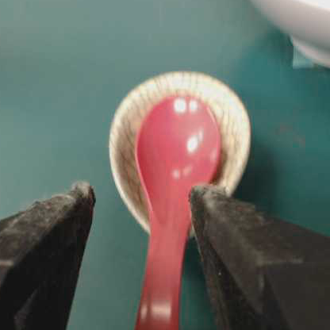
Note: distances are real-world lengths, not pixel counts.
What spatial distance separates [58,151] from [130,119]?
0.047 meters

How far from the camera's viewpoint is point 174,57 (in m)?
0.298

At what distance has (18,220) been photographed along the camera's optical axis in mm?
120

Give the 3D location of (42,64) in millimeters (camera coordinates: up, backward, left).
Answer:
(58, -300, 71)

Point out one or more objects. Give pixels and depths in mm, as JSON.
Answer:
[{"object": "bowl", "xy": [327, 30], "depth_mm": 227}, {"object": "spoon", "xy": [165, 253], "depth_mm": 185}]

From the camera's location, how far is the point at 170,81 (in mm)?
241

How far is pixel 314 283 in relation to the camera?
87 mm

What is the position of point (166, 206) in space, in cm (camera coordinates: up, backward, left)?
(-1.7, -20.9, 0.0)

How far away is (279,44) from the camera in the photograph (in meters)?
0.301

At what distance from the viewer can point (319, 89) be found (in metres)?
0.279

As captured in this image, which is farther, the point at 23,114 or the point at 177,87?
the point at 23,114

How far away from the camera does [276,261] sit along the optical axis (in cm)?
9.4

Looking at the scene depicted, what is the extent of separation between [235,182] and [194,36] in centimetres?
12.9

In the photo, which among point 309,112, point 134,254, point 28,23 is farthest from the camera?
point 28,23

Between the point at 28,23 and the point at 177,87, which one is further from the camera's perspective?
the point at 28,23

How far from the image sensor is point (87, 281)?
21.7 centimetres

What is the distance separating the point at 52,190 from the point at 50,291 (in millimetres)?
128

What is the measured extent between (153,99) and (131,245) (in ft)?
0.224
